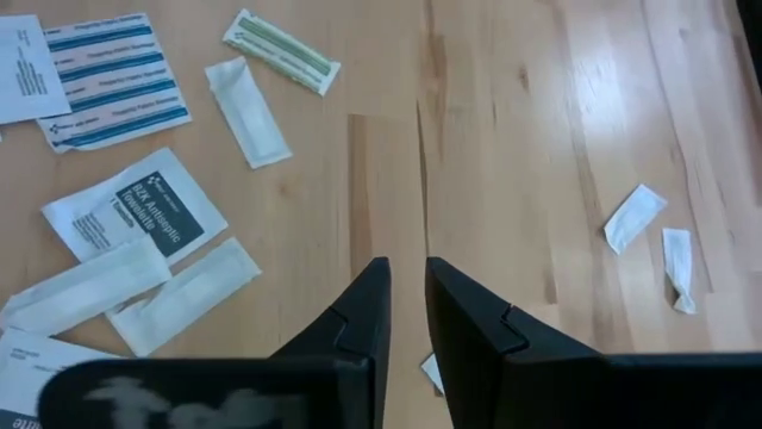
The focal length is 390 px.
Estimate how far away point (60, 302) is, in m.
0.157
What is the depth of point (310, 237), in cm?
19.7
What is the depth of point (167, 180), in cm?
18.1
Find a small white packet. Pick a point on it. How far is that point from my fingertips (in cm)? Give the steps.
Where the fingertips would meet: pixel (417, 278), depth ≈ 10.9 cm
Small white packet: pixel (242, 101), depth ≈ 20.1 cm
Ahead = object depth − fingertip depth = 20.1 − 10.9 = 9.2 cm
Right of the fingertips ≈ -8.2 cm
Down from the fingertips ≈ -7.6 cm
Total distance = √(ahead² + right² + down²) = √(9.2² + (-8.2)² + (-7.6)²) = 14.5 cm
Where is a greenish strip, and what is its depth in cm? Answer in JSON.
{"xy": [266, 33], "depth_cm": 21.4}
